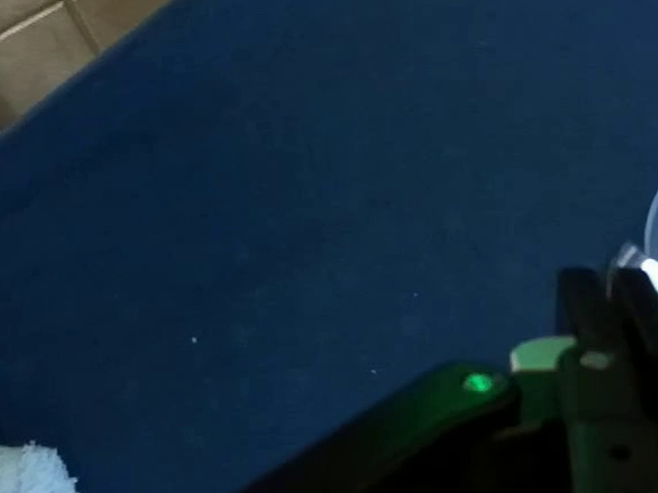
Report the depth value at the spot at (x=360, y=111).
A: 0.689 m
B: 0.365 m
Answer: B: 0.365 m
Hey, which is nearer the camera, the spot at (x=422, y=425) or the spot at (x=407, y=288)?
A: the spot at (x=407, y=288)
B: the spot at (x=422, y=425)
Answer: B: the spot at (x=422, y=425)
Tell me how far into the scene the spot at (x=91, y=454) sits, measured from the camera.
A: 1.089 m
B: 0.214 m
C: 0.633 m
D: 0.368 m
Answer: D: 0.368 m
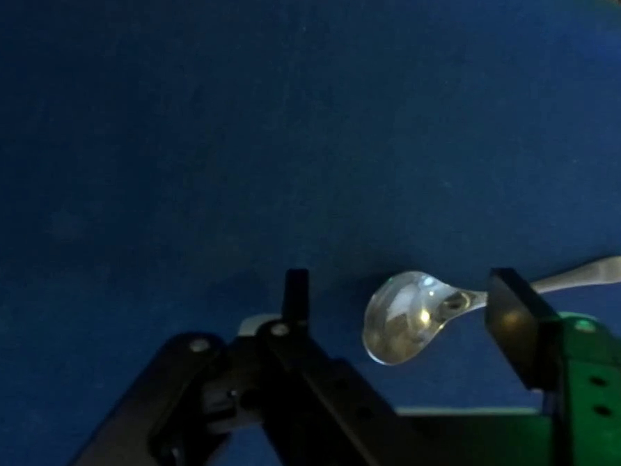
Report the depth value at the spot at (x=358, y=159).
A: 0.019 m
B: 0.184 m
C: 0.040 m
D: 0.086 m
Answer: B: 0.184 m
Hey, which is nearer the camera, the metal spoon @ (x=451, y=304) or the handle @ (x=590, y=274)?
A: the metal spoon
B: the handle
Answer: A: the metal spoon
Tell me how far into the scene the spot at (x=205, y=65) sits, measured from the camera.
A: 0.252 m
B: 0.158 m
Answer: B: 0.158 m
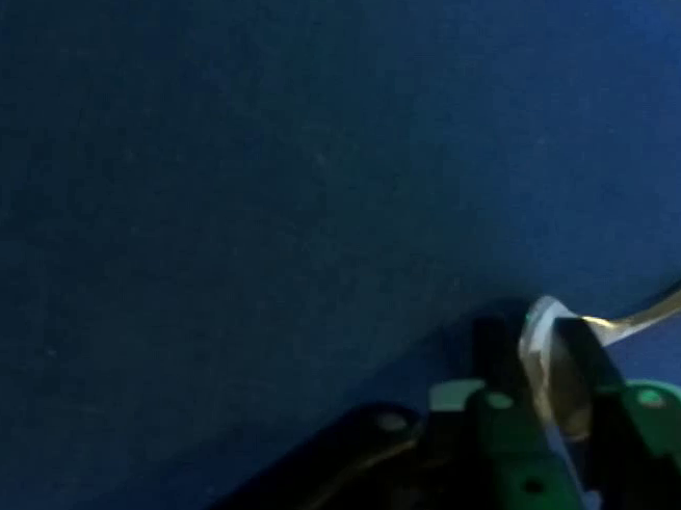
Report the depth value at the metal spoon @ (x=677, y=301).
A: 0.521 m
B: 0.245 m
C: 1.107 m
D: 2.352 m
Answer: B: 0.245 m
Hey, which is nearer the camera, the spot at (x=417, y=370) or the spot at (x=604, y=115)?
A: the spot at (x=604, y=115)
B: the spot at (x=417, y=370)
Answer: B: the spot at (x=417, y=370)
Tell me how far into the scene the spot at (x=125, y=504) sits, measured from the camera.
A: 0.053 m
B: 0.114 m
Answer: B: 0.114 m
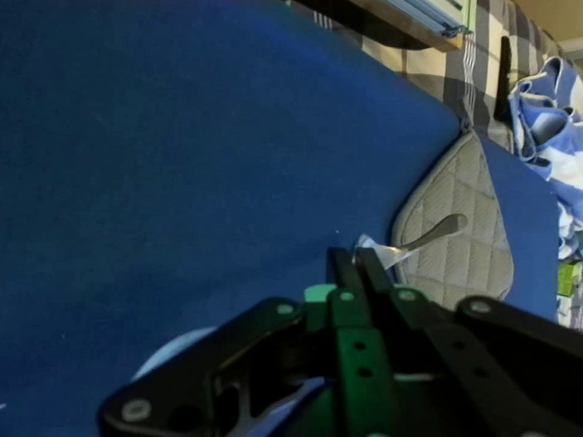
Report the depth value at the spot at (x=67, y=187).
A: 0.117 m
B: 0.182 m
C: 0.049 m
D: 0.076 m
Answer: B: 0.182 m
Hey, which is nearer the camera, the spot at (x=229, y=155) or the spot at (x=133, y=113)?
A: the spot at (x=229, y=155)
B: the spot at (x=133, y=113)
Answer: B: the spot at (x=133, y=113)
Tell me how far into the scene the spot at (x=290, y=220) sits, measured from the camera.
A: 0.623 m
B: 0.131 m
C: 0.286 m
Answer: C: 0.286 m
